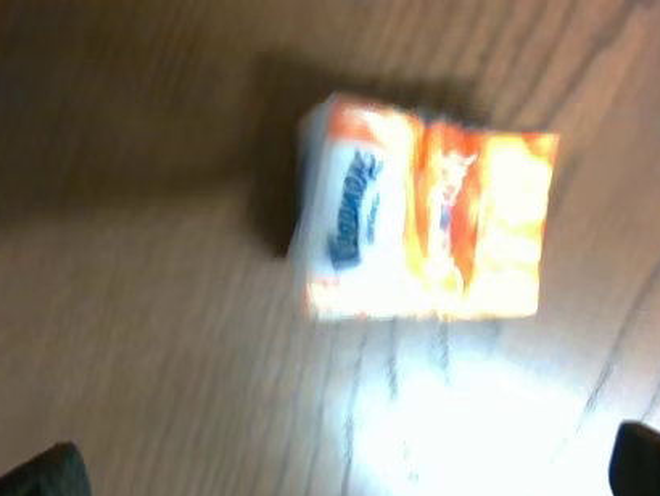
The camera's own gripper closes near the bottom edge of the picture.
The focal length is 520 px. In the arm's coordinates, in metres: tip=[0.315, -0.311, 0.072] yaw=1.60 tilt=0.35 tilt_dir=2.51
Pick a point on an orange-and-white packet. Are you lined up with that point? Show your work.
Orange-and-white packet: at (425, 205)
Where the gripper would land: (282, 353)
Gap right in the image ≈ 0.035 m
Gap up in the image ≈ 0.050 m
Image right, in the arm's axes = (cos(yaw), sin(yaw)) = (cos(1.60), sin(1.60)) = (-0.029, 1.000)
Image up, in the arm's axes = (-sin(yaw), cos(yaw)) = (-1.000, -0.029)
Move = gap right × image right + gap up × image up = 0.035 × (-0.029, 1.000) + 0.050 × (-1.000, -0.029) = (-0.051, 0.034) m
Goal = tip + move = (0.315, -0.311) + (-0.051, 0.034) = (0.264, -0.277) m
Length of the move = √((-0.051)² + 0.034²) = 0.061 m
Lined up (within 0.02 m)? 0.061 ≥ 0.02, so no
